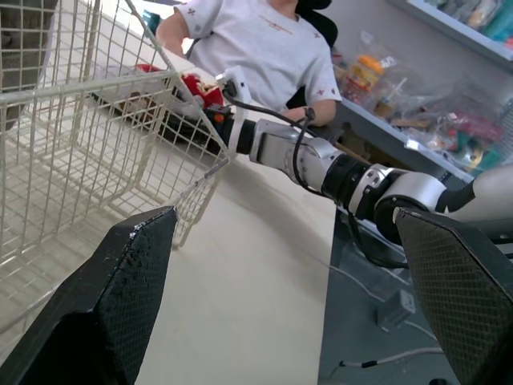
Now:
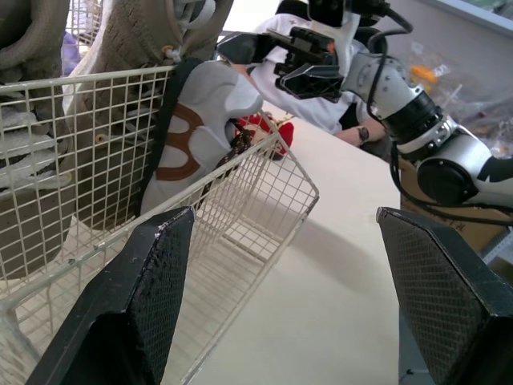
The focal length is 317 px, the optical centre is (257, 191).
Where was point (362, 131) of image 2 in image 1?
[308, 111]
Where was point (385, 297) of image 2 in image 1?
[306, 283]
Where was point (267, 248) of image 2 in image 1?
hidden
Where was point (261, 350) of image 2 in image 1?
hidden
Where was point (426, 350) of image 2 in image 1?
on the gripper
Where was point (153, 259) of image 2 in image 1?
on the gripper
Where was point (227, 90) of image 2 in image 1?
out of view
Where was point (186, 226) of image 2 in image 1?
on the gripper
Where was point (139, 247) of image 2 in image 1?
on the gripper
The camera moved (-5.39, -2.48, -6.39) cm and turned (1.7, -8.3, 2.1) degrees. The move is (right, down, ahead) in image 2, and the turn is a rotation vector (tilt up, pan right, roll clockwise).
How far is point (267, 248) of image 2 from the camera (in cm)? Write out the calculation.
Same point in image 1: hidden, so can't triangulate
Depth by eye ~ 39.0 cm
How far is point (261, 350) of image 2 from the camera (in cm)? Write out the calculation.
Same point in image 1: hidden, so can't triangulate
Depth by eye ~ 28.2 cm
